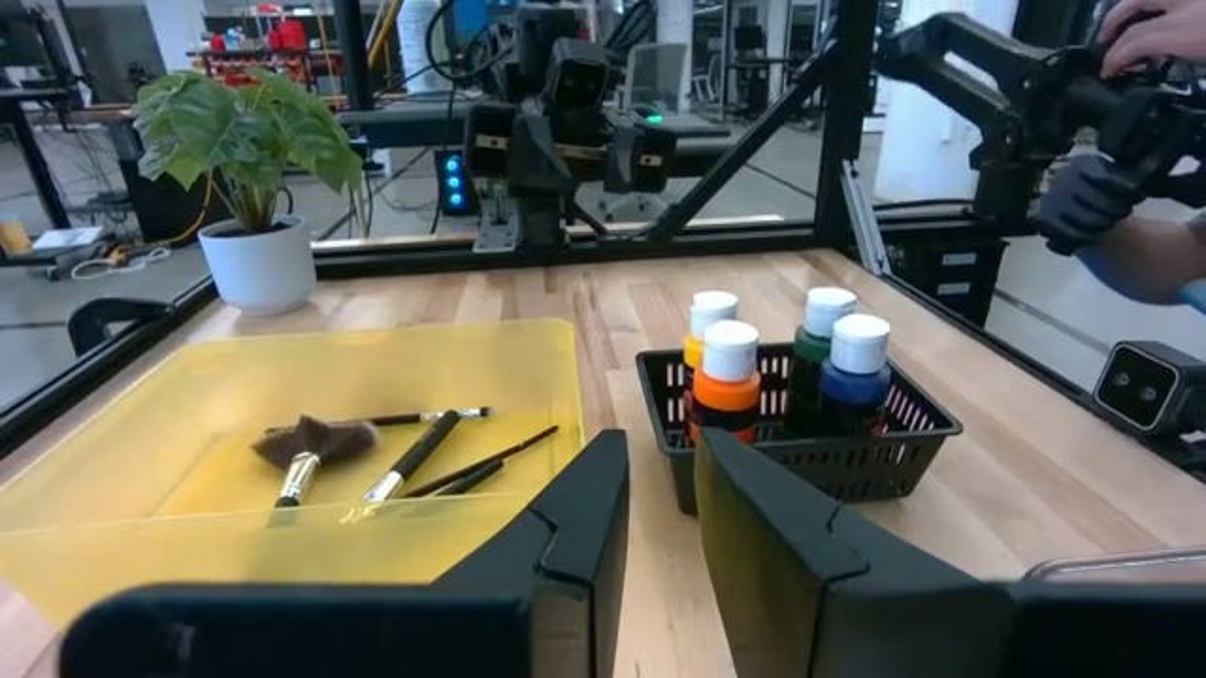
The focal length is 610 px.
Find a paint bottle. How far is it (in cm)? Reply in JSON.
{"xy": [726, 392], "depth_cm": 30.3}
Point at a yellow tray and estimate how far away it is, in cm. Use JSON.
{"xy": [140, 501], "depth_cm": 33.7}
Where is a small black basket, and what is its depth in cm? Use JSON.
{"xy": [863, 469], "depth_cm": 31.8}
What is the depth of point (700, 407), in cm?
31.2
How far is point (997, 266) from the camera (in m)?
0.791
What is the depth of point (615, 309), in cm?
59.9
